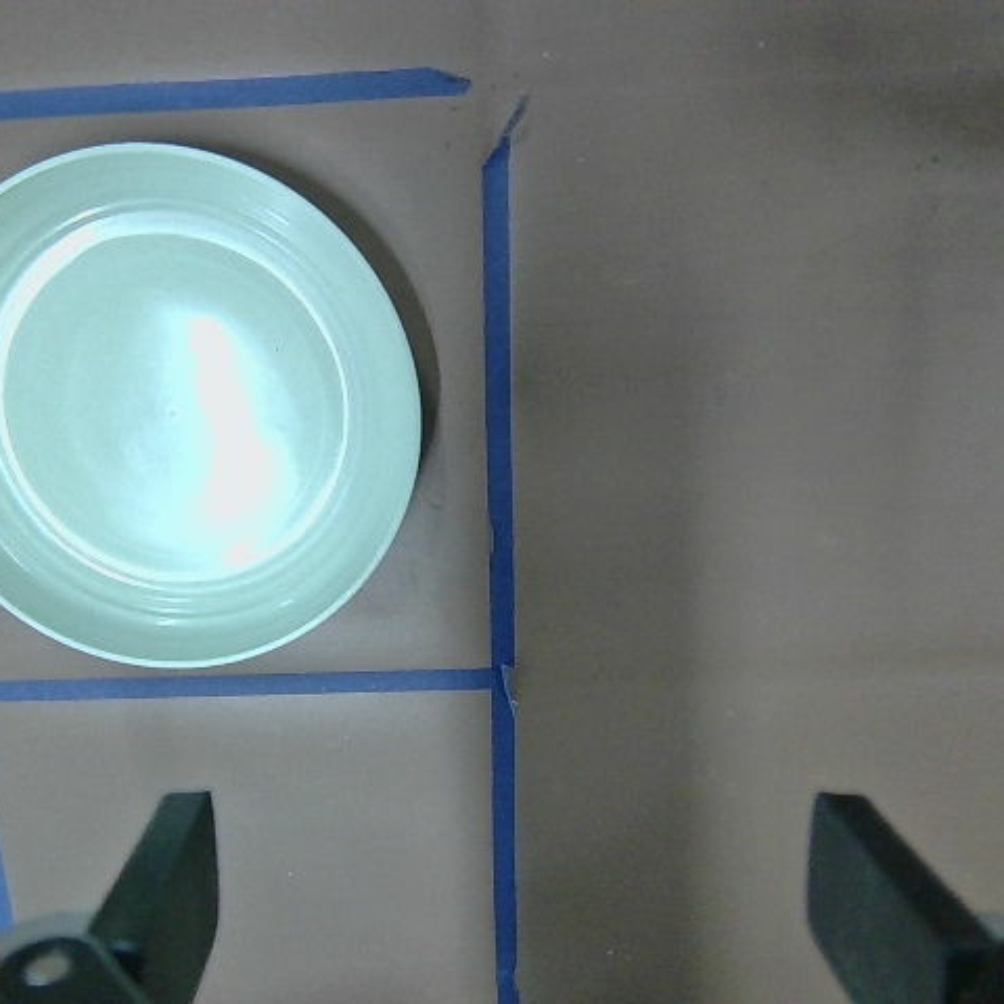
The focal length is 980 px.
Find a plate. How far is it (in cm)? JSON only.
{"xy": [157, 392], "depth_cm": 38.1}
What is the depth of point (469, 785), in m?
0.433
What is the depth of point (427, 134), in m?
0.356
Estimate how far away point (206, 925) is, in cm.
13.7
